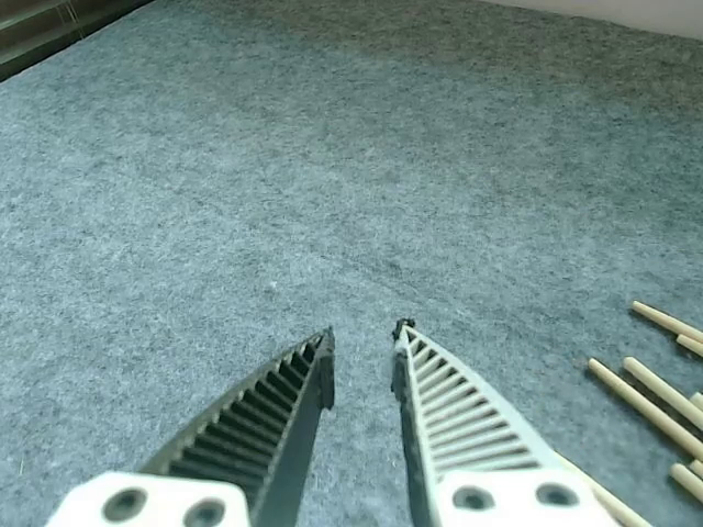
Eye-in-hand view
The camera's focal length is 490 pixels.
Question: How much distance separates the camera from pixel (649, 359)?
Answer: approx. 8.1in

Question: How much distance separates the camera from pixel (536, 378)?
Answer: approx. 8.0in

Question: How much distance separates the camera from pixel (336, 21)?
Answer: approx. 16.5in

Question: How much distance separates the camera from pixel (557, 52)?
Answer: approx. 14.4in

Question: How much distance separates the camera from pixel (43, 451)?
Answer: approx. 7.8in

